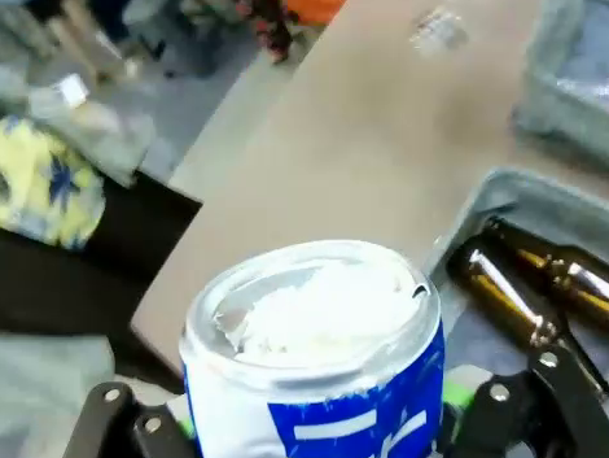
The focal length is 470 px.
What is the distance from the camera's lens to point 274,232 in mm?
545

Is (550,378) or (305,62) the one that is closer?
(550,378)

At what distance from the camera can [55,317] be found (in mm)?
553

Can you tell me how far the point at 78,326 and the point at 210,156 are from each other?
1321mm

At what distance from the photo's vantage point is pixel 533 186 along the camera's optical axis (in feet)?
1.269

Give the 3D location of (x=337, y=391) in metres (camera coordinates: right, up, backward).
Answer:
(0.006, -0.029, -0.081)

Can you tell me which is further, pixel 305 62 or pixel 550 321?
pixel 305 62

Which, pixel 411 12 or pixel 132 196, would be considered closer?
pixel 411 12

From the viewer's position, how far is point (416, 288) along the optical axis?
0.100 meters

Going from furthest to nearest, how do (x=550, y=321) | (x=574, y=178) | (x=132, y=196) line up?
(x=132, y=196) → (x=574, y=178) → (x=550, y=321)

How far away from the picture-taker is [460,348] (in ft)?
1.371

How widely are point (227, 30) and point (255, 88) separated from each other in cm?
47.0

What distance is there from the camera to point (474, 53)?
20.65 inches

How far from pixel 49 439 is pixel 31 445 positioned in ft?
0.413

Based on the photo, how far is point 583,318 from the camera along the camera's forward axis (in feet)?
1.223

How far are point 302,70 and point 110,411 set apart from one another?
1.901 feet

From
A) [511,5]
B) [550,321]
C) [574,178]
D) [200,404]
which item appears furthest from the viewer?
[511,5]

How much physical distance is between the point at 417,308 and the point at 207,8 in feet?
6.943

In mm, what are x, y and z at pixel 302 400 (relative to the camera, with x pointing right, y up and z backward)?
(0, -31, -81)

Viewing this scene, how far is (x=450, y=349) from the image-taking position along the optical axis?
421 mm

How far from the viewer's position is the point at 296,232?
1.749 ft

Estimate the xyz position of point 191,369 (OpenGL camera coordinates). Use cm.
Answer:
(-2.3, -2.9, -9.1)

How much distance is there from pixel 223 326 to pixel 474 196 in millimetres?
342
